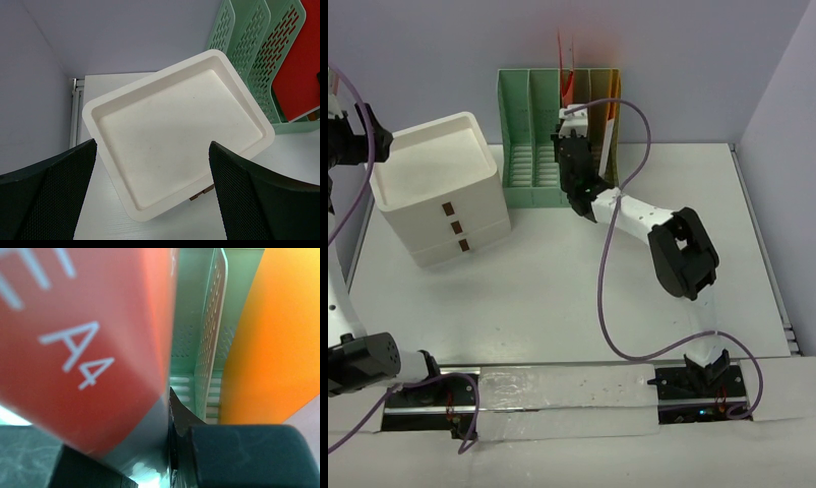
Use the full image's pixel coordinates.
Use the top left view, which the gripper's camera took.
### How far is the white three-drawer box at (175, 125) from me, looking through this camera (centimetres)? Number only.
33.5

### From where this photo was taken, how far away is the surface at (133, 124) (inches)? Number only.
13.1

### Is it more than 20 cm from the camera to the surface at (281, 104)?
Yep

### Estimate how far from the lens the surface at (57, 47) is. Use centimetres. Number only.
52.6

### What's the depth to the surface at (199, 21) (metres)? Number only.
0.501

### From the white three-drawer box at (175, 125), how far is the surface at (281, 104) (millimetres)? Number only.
364

